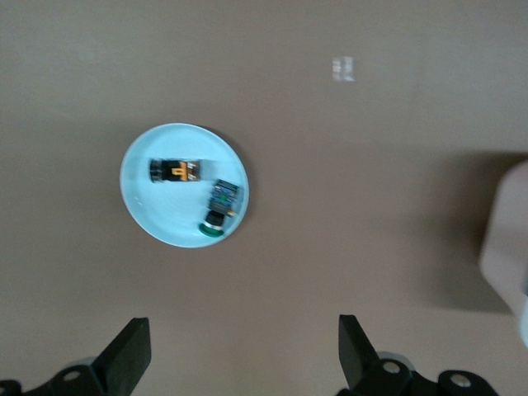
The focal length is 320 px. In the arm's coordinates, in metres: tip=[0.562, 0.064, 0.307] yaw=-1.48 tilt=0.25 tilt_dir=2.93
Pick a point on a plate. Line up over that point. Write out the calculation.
Plate: pixel (157, 219)
Where the gripper would land: (275, 175)
Offset right in the image ≈ -0.182 m
Offset up in the image ≈ -0.068 m
Image right, in the arm's axes = (cos(yaw), sin(yaw)) = (cos(-1.48), sin(-1.48)) = (0.091, -0.996)
Image up, in the arm's axes = (-sin(yaw), cos(yaw)) = (0.996, 0.091)
Move = offset right · image right + offset up · image up = -0.182 · (0.091, -0.996) + (-0.068) · (0.996, 0.091) = (-0.084, 0.175) m
Target = tip + move = (0.562, 0.064) + (-0.084, 0.175) = (0.478, 0.239) m
Length of the move = √((-0.084)² + 0.175²) = 0.194 m
Lined up before moving (within 0.02 m)? 0.194 ≥ 0.02, so no
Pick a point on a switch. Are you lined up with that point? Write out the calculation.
Switch: pixel (176, 171)
Where the gripper would land: (275, 175)
Offset right in the image ≈ -0.131 m
Offset up in the image ≈ 0.016 m
Image right, in the arm's axes = (cos(yaw), sin(yaw)) = (cos(-1.48), sin(-1.48)) = (0.091, -0.996)
Image up, in the arm's axes = (-sin(yaw), cos(yaw)) = (0.996, 0.091)
Move = offset right · image right + offset up · image up = -0.131 · (0.091, -0.996) + 0.016 · (0.996, 0.091) = (0.004, 0.132) m
Target = tip + move = (0.562, 0.064) + (0.004, 0.132) = (0.566, 0.196) m
Length of the move = √(0.004² + 0.132²) = 0.132 m
Lined up (within 0.02 m)? 0.132 ≥ 0.02, so no
